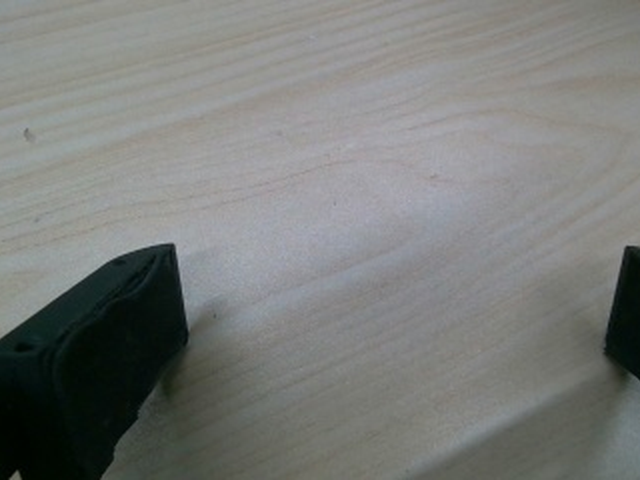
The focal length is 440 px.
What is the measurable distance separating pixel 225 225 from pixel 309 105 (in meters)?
0.044

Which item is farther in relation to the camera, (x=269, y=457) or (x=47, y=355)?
(x=269, y=457)

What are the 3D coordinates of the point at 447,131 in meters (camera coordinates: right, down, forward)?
(0.036, -0.031, 0.120)

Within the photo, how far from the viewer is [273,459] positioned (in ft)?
0.288

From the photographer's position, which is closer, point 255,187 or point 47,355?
point 47,355

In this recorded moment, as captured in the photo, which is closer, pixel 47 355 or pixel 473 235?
pixel 47 355

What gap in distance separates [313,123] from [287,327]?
0.193 ft

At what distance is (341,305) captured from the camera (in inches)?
3.95

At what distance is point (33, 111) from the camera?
0.134 metres

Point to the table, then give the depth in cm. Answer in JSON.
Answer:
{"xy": [355, 151], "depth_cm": 11.9}

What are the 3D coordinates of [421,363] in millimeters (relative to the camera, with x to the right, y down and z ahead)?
(22, 27, 93)

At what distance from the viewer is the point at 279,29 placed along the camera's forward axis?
0.143 meters

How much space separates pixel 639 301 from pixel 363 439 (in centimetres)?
5.8

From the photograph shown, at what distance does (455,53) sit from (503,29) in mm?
20

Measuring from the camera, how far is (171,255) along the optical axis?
0.277 feet

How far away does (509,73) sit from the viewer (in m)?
0.127

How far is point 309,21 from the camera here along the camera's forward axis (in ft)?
0.471

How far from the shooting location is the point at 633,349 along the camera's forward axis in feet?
0.243
